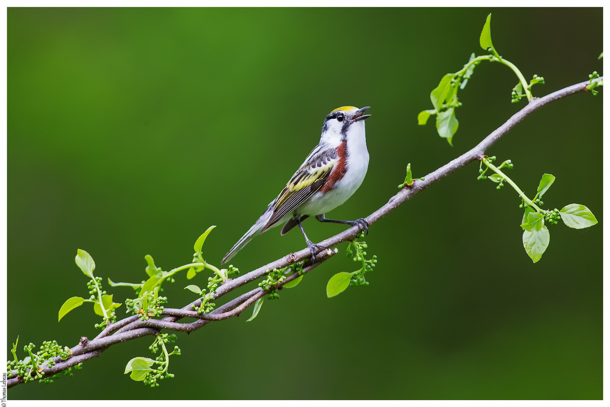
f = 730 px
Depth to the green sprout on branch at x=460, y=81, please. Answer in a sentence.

It's 39 cm away.

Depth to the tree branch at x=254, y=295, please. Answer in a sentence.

It's 35 cm away.

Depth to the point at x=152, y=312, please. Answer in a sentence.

It's 34 cm away.

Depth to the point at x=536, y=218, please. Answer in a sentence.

It's 36 cm away.

